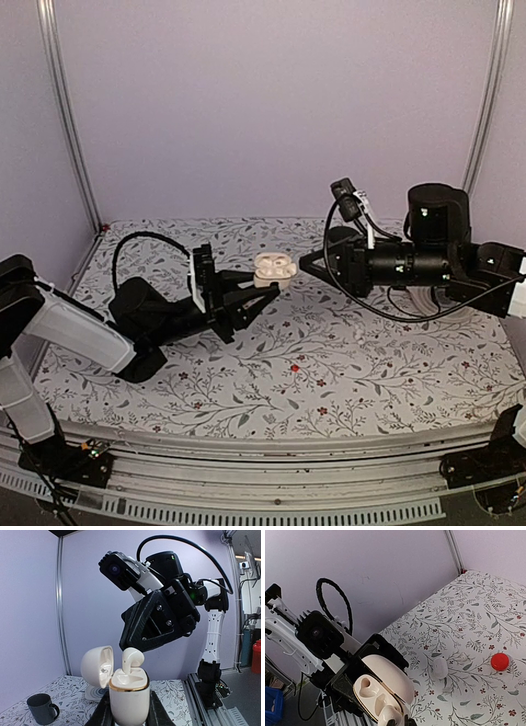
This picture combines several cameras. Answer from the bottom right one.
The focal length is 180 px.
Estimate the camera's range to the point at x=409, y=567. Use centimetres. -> 74.8 centimetres
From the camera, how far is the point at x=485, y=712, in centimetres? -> 32.1 centimetres
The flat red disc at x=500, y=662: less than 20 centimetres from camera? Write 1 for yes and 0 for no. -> 0
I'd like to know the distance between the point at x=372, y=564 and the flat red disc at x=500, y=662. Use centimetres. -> 57.7 centimetres
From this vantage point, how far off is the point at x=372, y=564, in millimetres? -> 678 millimetres
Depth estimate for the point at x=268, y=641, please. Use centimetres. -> 60.8 centimetres
